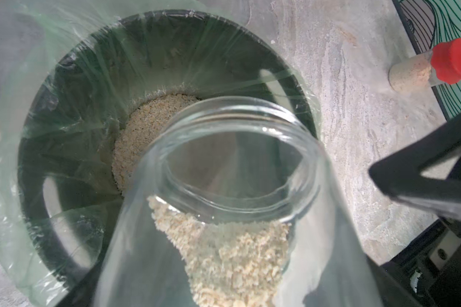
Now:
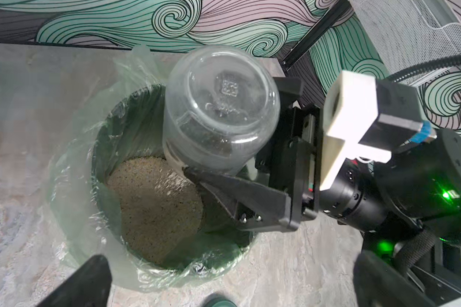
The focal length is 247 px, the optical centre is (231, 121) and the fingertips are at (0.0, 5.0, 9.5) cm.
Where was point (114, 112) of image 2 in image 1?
[37, 103]
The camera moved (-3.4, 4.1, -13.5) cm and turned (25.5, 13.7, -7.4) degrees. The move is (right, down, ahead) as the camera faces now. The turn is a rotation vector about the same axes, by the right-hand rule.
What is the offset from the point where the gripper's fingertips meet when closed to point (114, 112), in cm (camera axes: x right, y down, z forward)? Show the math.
Match in image 1: (37, 103)
Lens distortion: small
Without the rotation = (37, 103) rotated by (-25.5, -13.7, 7.4) degrees = (-101, 189)
Disparity in x = -101 - 114 = -215 px
Pixels from centre = -101 - 231 = -332 px
Depth = (focal length * move right - pixels from centre * move ahead) / disparity = (247 * (-3.4) - (-332) * (-13.5)) / (-215) = (-839.8 - 4482) / (-215) = -5321.8 / (-215) = 24.8 cm
Right of the camera = (x - centre x) * depth / focal length = (114 - 231) * 24.8 / 247 = -11.7 cm
Down from the camera = (y - centre y) * depth / focal length = (112 - 121) * 24.8 / 247 = -0.9 cm
From the fingertips = (right, down, depth) - fingertips = (-11.7, -0.9, 24.8) - (0.0, 5.0, 9.5) = (-11.7, -5.9, 15.3) cm
If I closed now, would that point be between the fingertips? no
